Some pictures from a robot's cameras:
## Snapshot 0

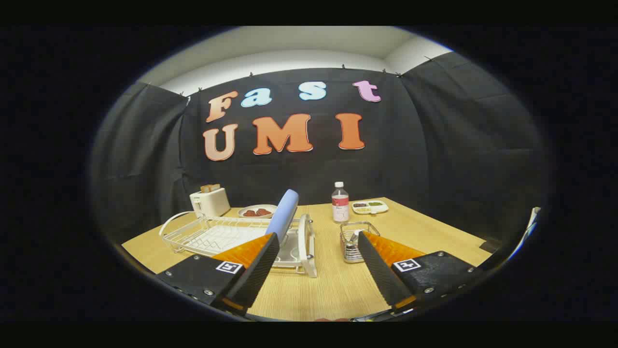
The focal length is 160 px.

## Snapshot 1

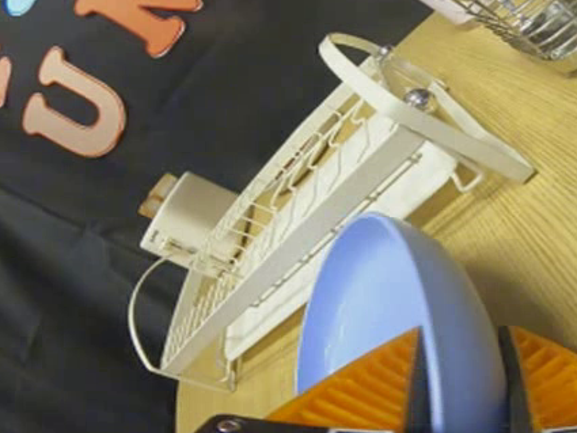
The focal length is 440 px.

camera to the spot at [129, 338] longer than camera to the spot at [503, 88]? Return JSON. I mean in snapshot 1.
{"answer": true}

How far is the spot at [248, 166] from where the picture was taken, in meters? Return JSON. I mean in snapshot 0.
{"answer_m": 0.837}

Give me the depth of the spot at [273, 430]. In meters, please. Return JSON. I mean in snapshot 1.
{"answer_m": 0.082}

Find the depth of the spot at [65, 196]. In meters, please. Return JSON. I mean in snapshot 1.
{"answer_m": 1.071}

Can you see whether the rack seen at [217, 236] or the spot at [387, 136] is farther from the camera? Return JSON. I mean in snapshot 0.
{"answer": "spot at [387, 136]"}

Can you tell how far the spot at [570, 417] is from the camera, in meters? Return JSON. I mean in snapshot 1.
{"answer_m": 0.073}

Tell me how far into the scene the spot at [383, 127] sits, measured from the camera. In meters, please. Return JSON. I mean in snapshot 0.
{"answer_m": 0.810}

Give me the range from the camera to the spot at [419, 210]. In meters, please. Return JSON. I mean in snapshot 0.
{"answer_m": 0.849}

